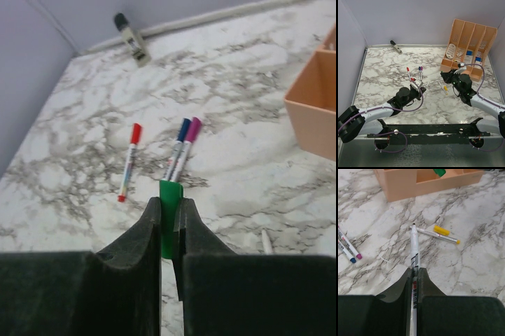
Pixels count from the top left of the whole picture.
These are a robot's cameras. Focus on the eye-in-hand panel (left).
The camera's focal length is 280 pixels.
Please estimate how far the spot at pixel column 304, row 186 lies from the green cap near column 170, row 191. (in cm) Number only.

20.8

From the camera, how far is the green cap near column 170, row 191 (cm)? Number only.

14.2

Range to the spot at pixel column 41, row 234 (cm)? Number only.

49.0

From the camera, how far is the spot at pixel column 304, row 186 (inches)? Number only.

11.4

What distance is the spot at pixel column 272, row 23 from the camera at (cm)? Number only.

43.3

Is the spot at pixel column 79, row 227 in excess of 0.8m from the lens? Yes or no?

No.

